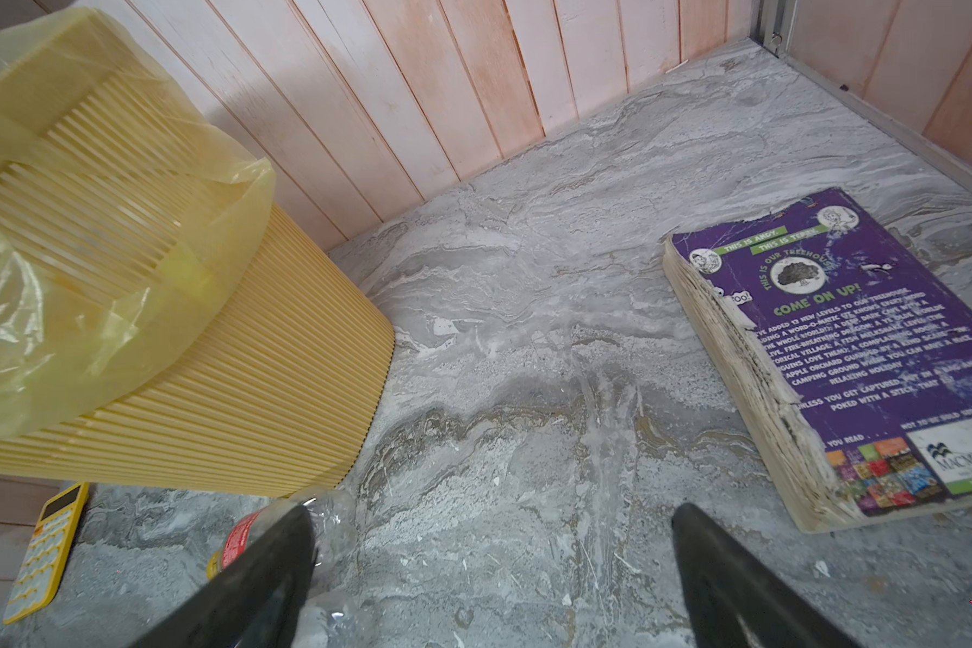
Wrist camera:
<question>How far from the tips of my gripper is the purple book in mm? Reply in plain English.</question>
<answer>Looks like 250 mm.</answer>
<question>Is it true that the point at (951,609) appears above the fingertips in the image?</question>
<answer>No.</answer>
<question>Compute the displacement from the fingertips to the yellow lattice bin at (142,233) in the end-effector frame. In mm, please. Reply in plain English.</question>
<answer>About 180 mm to the left, 38 mm up and 130 mm forward.</answer>
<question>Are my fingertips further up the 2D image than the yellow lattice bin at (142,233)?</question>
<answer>No.</answer>
